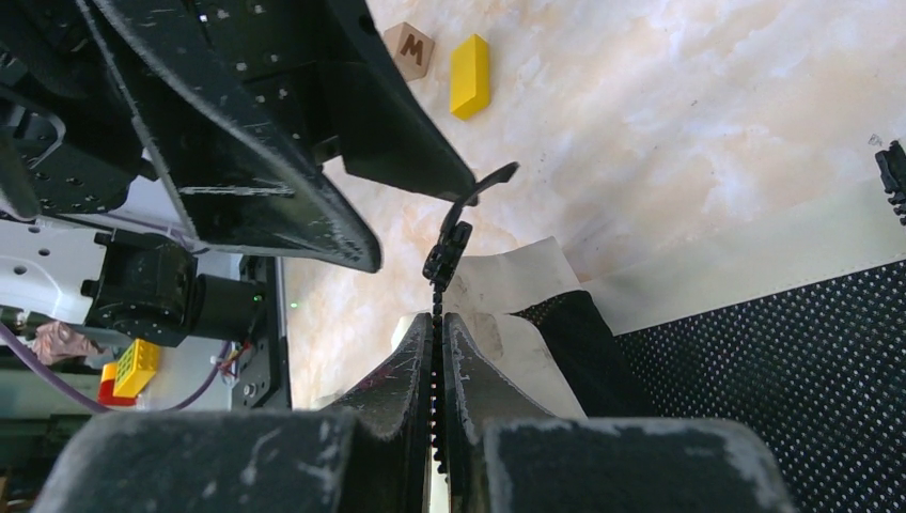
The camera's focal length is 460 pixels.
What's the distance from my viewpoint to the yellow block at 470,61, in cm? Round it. About 30 cm from the camera.
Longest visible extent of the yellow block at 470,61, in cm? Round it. around 5 cm
